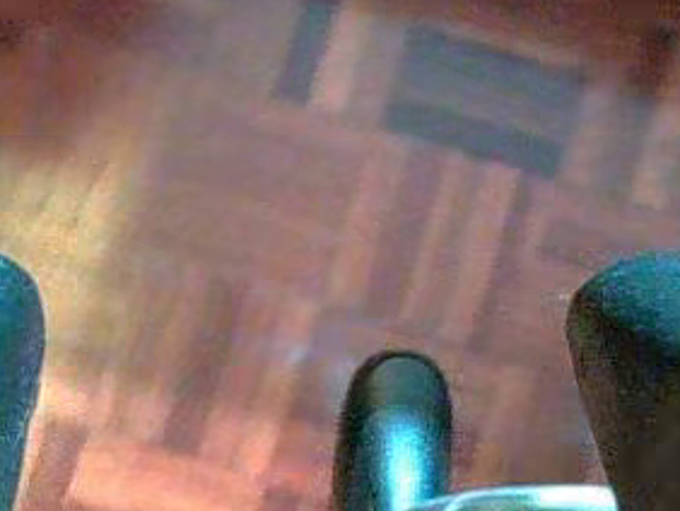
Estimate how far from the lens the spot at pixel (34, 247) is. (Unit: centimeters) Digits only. 64.8
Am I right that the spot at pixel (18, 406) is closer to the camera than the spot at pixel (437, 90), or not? yes
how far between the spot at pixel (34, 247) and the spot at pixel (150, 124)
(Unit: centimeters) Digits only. 11.6
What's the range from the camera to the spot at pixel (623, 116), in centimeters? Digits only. 69.1
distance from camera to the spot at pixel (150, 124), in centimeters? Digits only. 65.7
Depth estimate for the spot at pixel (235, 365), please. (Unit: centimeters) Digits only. 65.6
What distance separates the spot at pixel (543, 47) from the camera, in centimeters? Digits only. 68.7
